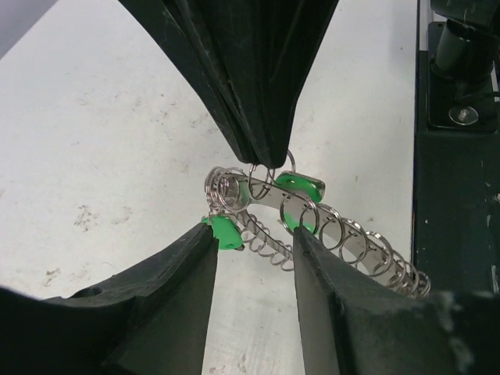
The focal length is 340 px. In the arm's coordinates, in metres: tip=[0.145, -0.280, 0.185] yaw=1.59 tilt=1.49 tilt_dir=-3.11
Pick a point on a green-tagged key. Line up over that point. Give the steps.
Green-tagged key: pixel (225, 230)
Spot straight below the gripper: (286, 324)
Gap right in the image ~ -0.014 m
Gap up in the image ~ 0.003 m
Image right, in the arm's axes = (cos(yaw), sin(yaw)) = (cos(1.59), sin(1.59)) = (-0.019, 1.000)
Image up, in the arm's axes = (-sin(yaw), cos(yaw)) = (-1.000, -0.019)
Move = gap right * image right + gap up * image up = -0.014 * (-0.019, 1.000) + 0.003 * (-1.000, -0.019) = (-0.003, -0.014) m
Target = tip + move = (0.145, -0.280) + (-0.003, -0.014) = (0.142, -0.294) m
Length of the move = sqrt((-0.003)**2 + (-0.014)**2) = 0.014 m
Lined up before moving (within 0.02 m)? 0.014 < 0.02, so yes
